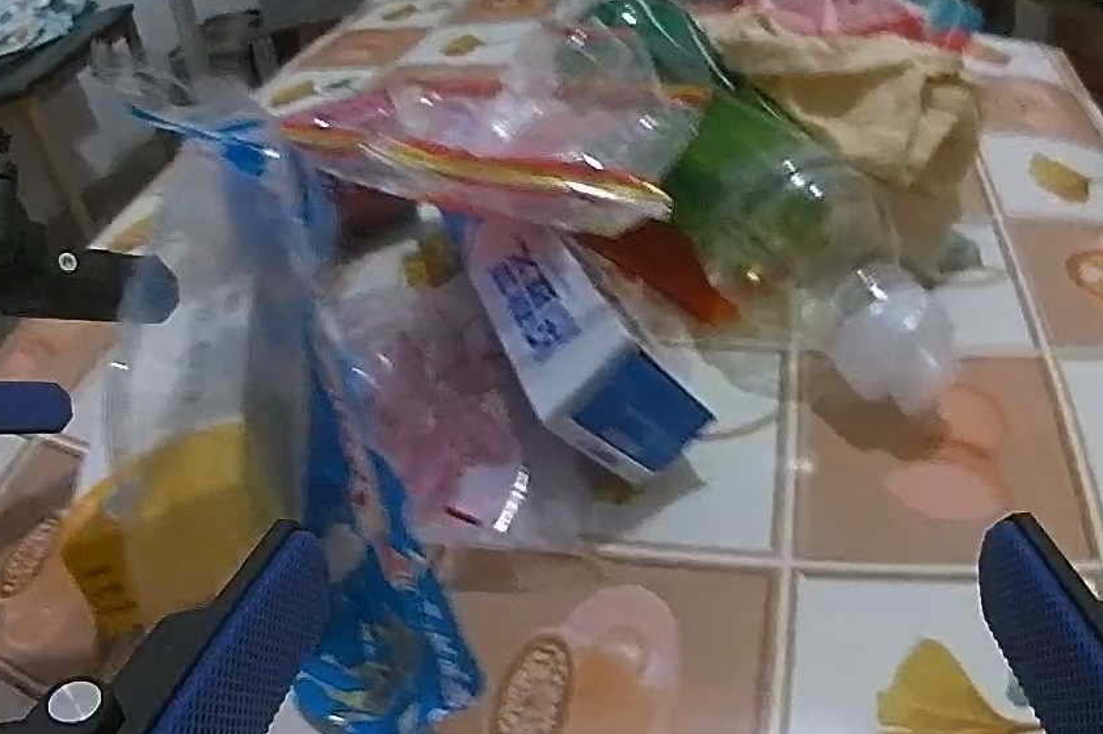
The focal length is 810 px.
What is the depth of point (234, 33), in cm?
168.0
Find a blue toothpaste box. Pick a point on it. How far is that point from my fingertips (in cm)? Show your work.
Where the fingertips would meet: pixel (665, 532), depth ~ 12.9 cm
Blue toothpaste box: pixel (596, 386), depth ~ 21.4 cm
Ahead = object depth - fingertip depth = 21.4 - 12.9 = 8.5 cm
Right of the fingertips ~ -1.8 cm
Down from the fingertips ~ -1.6 cm
Straight-line distance = sqrt(ahead**2 + right**2 + down**2) = sqrt(8.5**2 + (-1.8)**2 + (-1.6)**2) = 8.8 cm
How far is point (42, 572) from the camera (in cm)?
21.4
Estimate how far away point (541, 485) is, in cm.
23.6
